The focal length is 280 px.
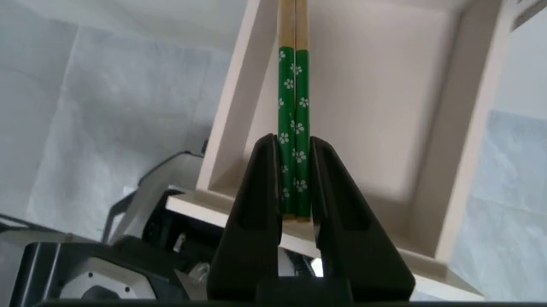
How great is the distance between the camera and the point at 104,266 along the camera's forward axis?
0.356 m

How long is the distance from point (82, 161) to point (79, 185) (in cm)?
9.5

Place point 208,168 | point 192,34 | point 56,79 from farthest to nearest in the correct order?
point 56,79, point 192,34, point 208,168

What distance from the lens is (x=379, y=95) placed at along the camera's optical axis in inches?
20.43

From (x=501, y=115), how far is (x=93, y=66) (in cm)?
138.8

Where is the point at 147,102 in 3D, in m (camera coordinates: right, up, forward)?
(-0.454, 0.180, 1.010)

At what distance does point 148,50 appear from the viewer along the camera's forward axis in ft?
3.336

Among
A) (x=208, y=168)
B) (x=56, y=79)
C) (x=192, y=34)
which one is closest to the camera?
(x=208, y=168)

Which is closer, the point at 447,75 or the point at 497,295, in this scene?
the point at 447,75

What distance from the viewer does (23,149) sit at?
101.8 centimetres

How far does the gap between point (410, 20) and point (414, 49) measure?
0.052 metres

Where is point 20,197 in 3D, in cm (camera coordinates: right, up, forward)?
(-97.2, -17.5, 106.7)

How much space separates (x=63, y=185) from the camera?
3.579 ft

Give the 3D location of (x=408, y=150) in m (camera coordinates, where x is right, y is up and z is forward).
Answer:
(0.248, 0.003, 0.509)

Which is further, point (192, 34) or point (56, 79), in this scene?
point (56, 79)

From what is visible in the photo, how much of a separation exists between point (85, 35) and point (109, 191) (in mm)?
605

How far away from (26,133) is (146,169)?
0.457 m

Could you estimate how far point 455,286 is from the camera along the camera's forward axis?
1.009ft

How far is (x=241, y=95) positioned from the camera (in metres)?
0.449

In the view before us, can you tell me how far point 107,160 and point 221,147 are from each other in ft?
2.682

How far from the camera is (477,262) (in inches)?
31.95

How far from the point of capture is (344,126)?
1.735ft

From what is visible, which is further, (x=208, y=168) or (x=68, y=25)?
(x=68, y=25)
